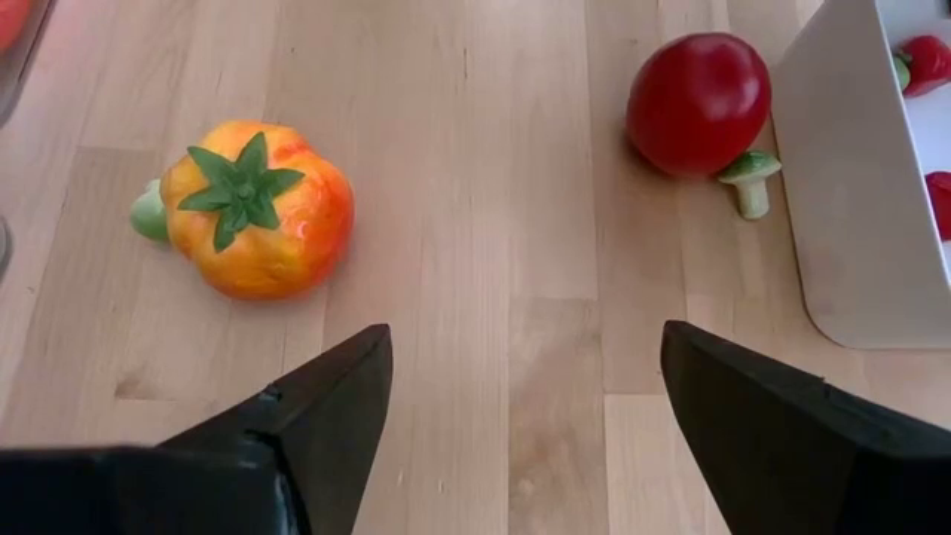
- What horizontal-and-vertical displacement aligns the gripper with the pepper at pixel (253, 210)?
- left: 0.099 meters, then up: 0.010 meters
- How far in the gripper's pointing direction does the white bin at pixel (864, 143) lie beyond the fingertips?
- about 0.132 meters
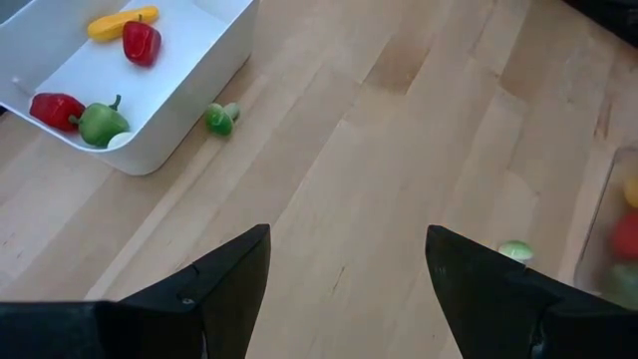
- What horizontal-and-vertical displacement aligns the gripper with the yellow pepper at pixel (105, 29)?
- left: 0.206 meters, then up: 0.087 meters
- How far in the gripper's pointing direction does the white bin at pixel (54, 61) lie beyond the fingertips?
- about 0.199 meters
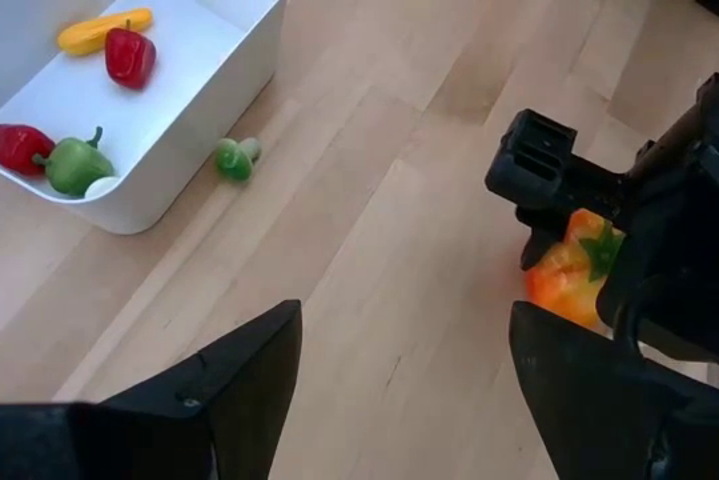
- What horizontal-and-vertical displacement aligns the gripper with the white bin at pixel (12, 82)?
- left: 0.243 meters, then up: 0.060 meters
- How far in the gripper's pointing direction does the white bin at pixel (12, 82) lie beyond the fingertips?
- about 0.199 meters
